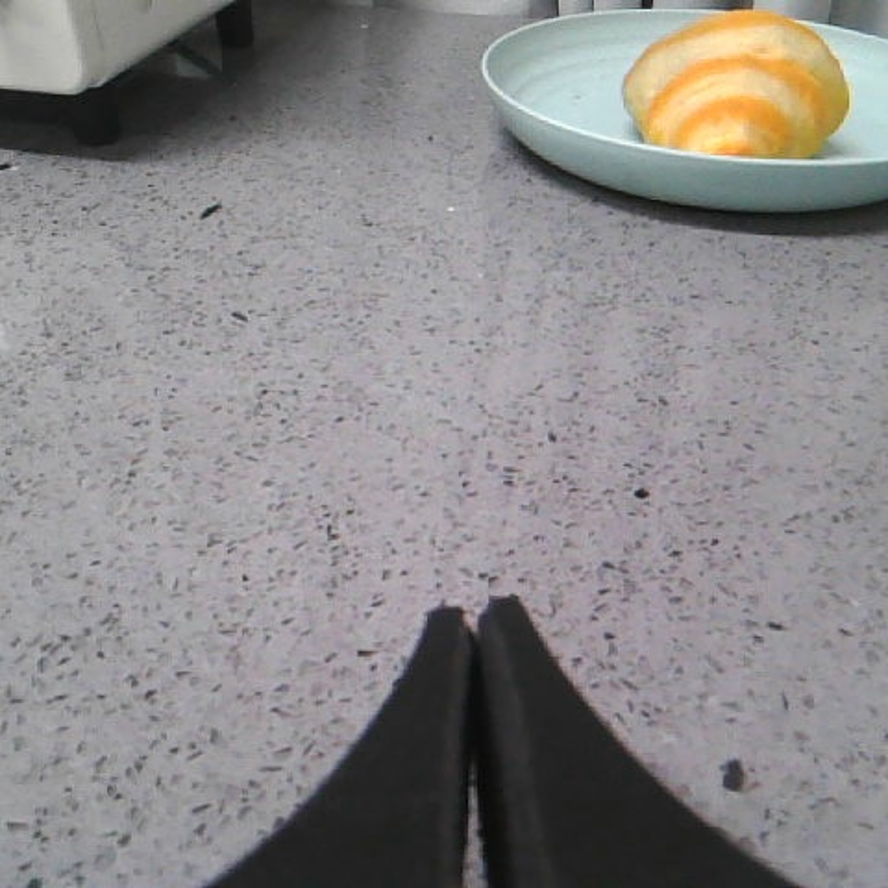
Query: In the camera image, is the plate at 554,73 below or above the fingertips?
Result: The plate at 554,73 appears above the fingertips in the camera image.
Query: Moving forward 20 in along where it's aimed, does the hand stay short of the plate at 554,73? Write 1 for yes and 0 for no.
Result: 0
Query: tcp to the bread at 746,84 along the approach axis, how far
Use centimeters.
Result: 24.2 cm ahead.
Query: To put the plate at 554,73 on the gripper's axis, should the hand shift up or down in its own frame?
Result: Move the gripper up.
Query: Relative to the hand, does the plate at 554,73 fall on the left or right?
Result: Right, I think.
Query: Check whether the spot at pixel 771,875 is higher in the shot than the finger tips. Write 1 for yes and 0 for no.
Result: 0.
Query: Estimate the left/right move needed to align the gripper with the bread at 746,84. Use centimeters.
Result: About 9.6 cm right.
